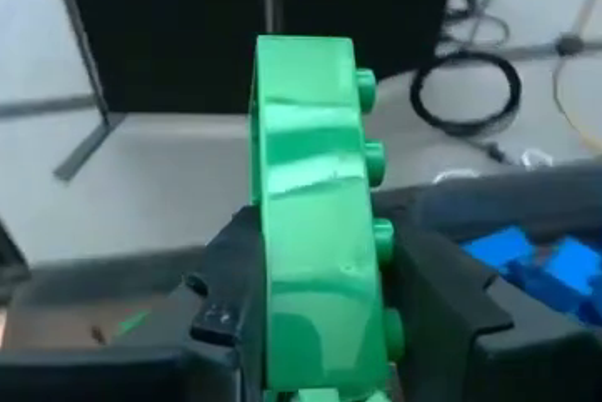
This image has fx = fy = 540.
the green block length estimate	68 mm
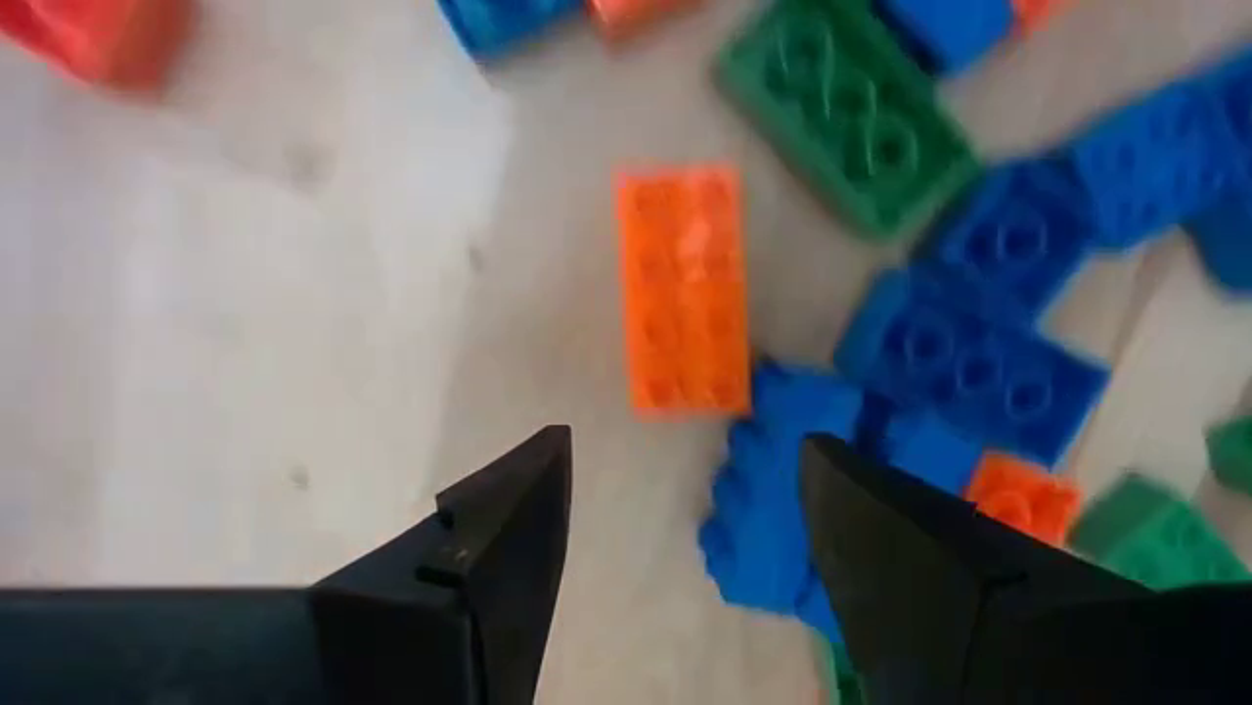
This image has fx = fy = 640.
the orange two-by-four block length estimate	62 mm
